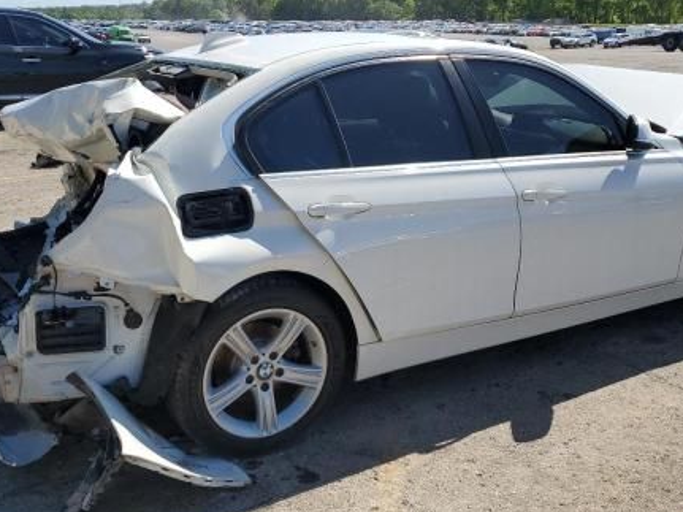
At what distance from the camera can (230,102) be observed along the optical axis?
3.53 meters

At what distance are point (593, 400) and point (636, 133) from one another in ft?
4.55

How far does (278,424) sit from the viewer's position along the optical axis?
3.63m

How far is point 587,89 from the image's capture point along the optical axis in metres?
4.43

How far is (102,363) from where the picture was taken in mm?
3346

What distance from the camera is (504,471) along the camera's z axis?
3523mm

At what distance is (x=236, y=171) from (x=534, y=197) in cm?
144

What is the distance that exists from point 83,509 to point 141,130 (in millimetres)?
1550

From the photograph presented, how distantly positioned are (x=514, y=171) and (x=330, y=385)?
4.30 feet

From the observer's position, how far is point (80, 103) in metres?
3.64

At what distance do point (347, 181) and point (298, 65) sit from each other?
0.55 meters

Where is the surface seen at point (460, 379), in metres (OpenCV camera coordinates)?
(0.61, 0.64, 4.39)

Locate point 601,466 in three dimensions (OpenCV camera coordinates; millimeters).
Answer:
(1088, 882, 3554)

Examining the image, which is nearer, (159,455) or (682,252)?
(159,455)

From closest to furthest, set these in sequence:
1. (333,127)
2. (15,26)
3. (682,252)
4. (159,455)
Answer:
(159,455) → (333,127) → (682,252) → (15,26)

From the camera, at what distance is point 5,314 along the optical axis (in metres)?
3.66

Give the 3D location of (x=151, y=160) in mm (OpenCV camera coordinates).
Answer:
(-747, -372, 3413)

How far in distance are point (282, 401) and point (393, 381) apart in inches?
32.1

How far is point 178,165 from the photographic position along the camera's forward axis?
337 centimetres

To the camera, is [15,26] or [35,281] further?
[15,26]

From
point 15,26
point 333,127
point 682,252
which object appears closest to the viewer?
point 333,127

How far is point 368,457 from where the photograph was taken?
3.64 metres

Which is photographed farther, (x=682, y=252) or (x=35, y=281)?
(x=682, y=252)
